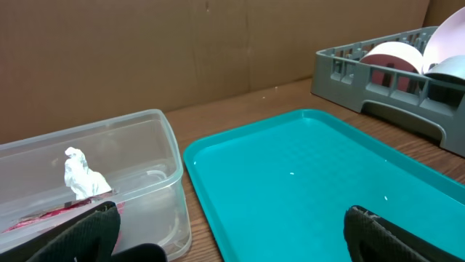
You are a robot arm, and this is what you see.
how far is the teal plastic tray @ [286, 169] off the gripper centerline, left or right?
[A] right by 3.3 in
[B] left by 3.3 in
[A] right by 3.3 in
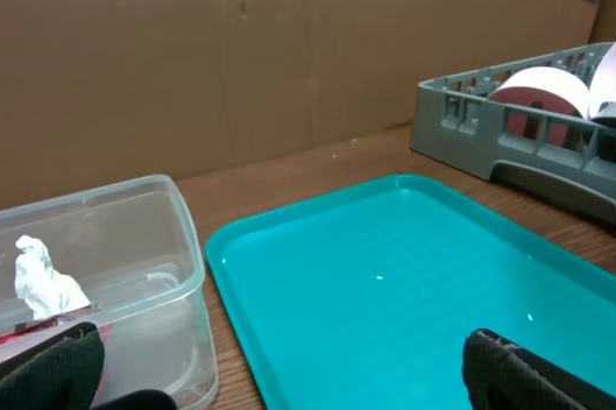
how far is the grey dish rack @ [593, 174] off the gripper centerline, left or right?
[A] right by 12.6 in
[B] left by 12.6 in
[A] right by 12.6 in
